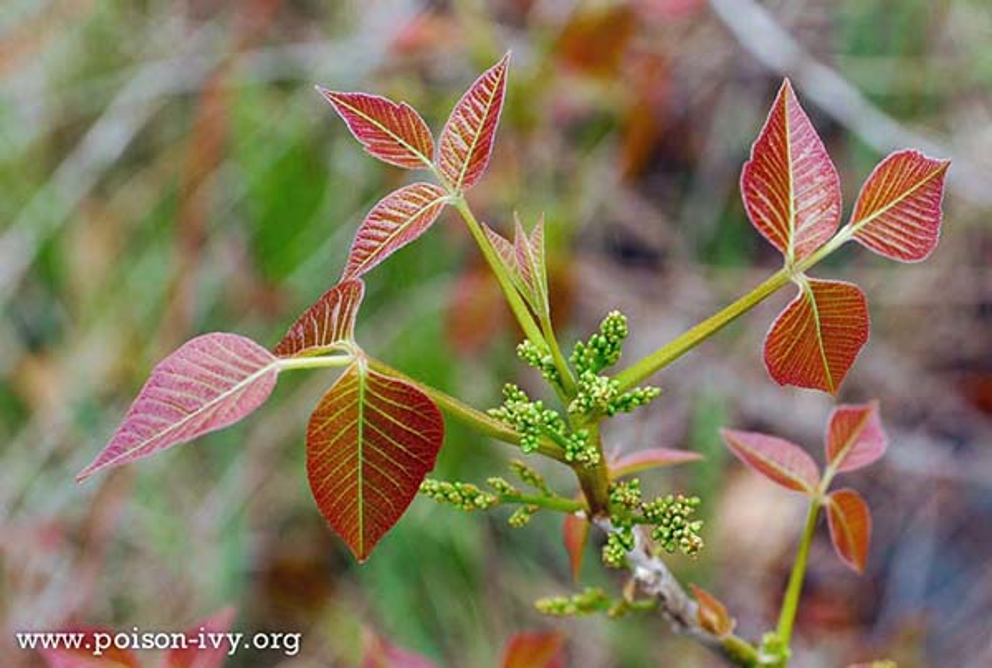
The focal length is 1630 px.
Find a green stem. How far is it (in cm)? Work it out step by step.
Location: (723, 316)
Edges: (620, 386), (850, 232)
Apparent size = √((850 − 620)² + (386 − 232)²) = 277 px
True size ≈ 4.3 cm
Distance from the camera = focal length × true size ÷ apparent size = 1630 × 4.3 ÷ 277 = 25.3 cm
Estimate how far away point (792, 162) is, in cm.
25.5
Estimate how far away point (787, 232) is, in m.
0.257
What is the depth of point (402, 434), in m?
0.240
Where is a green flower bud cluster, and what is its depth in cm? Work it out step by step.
Location: (543, 425)
Edges: (503, 402), (597, 460)
Apparent size = √((597 − 503)² + (460 − 402)²) = 110 px
True size ≈ 1.7 cm
Distance from the camera = focal length × true size ÷ apparent size = 1630 × 1.7 ÷ 110 = 25.2 cm
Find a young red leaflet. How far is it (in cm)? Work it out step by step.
Location: (192, 397)
Edges: (76, 477), (265, 349)
Apparent size = √((265 − 76)² + (477 − 349)²) = 228 px
True size ≈ 3.3 cm
Distance from the camera = focal length × true size ÷ apparent size = 1630 × 3.3 ÷ 228 = 23.6 cm
